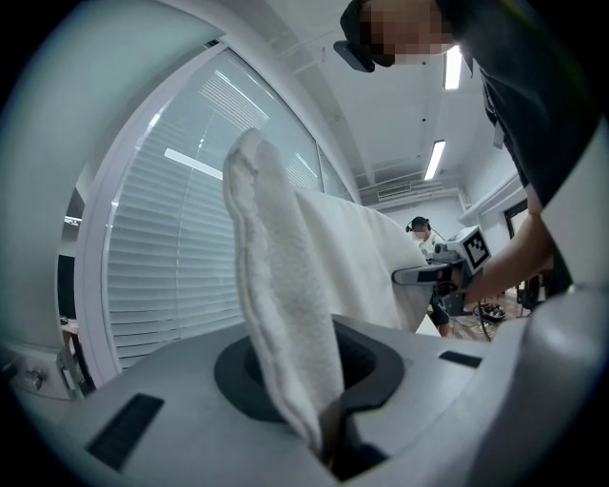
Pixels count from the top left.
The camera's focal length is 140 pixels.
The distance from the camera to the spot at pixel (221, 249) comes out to 0.395 m.
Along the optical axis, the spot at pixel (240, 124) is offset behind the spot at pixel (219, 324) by 0.163 m.
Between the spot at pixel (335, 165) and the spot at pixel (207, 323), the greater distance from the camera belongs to the spot at pixel (335, 165).
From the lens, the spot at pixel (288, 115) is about 0.926 m away.
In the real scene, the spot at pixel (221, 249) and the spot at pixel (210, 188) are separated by 0.194 m, point to point.
